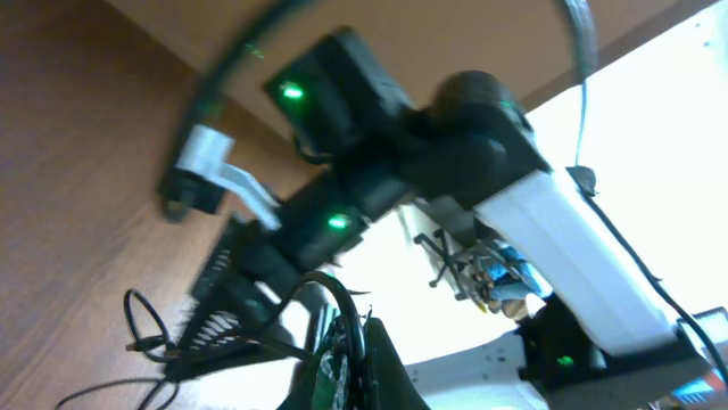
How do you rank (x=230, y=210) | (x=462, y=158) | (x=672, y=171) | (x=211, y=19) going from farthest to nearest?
(x=672, y=171) > (x=211, y=19) > (x=230, y=210) > (x=462, y=158)

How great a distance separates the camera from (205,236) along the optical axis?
583 millimetres

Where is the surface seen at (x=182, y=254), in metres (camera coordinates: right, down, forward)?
(-0.268, 0.072, 0.542)

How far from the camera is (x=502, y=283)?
8.707ft

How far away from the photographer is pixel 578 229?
0.804 feet

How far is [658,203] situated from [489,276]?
125.3cm

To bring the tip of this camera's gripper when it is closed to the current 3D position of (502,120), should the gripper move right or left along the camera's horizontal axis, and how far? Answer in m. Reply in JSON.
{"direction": "right", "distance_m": 0.078}

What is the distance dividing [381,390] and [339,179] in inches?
7.71

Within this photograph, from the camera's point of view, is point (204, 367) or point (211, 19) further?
point (211, 19)

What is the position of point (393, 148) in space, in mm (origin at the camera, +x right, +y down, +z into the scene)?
(18, -36, 237)

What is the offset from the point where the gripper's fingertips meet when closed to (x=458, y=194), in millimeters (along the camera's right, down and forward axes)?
(59, -41, 133)

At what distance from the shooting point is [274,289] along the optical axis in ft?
0.742

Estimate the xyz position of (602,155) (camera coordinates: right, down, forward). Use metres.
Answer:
(1.578, -0.334, 2.434)

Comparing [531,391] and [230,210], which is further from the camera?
[230,210]

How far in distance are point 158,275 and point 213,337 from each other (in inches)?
13.61

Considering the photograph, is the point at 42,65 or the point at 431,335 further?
the point at 431,335

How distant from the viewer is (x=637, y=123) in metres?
2.256

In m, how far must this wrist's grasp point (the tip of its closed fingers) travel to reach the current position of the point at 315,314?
0.588

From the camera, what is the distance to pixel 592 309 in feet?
0.911

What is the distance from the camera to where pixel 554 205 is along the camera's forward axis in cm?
23.5

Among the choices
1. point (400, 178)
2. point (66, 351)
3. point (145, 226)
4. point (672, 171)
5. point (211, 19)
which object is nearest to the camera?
point (400, 178)

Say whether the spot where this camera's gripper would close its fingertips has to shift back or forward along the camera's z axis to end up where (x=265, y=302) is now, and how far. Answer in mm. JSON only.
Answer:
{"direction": "forward", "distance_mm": 119}

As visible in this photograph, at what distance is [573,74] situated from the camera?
2.205 ft

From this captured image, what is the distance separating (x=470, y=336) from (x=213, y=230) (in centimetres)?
252.2

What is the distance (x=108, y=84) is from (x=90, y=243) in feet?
0.930

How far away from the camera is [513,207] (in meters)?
0.237

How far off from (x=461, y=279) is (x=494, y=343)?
2648 mm
